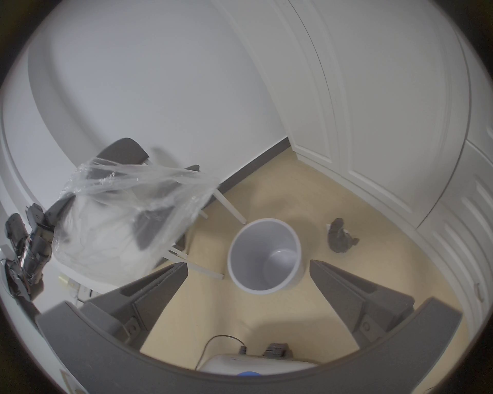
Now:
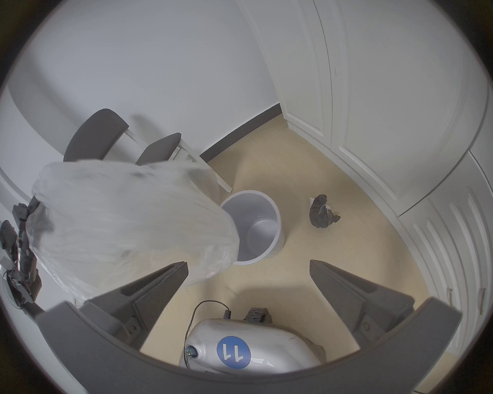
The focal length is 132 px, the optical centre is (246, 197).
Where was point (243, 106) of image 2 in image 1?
[255, 141]
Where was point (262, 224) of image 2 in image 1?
[280, 254]
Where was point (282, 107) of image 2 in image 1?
[290, 140]
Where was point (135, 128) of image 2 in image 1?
[155, 160]
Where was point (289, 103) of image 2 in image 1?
[296, 134]
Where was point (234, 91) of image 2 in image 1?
[246, 128]
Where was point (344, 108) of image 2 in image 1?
[348, 132]
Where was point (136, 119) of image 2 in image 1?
[156, 151]
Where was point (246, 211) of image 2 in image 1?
[263, 241]
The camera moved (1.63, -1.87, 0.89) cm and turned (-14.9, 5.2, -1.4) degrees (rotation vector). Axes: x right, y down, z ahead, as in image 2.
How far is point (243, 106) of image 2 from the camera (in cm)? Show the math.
In image 1: (255, 141)
Lens distortion: too large to triangulate
Depth ≈ 79.6 cm
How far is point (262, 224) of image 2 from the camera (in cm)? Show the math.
In image 1: (280, 254)
Lens distortion: small
With the camera's turn undone = (280, 254) rotated by (14.9, -5.2, 1.4) degrees = (265, 217)
Shift in y = 217 - 224 = -7 px, too small to triangulate
Depth ≈ 59.9 cm
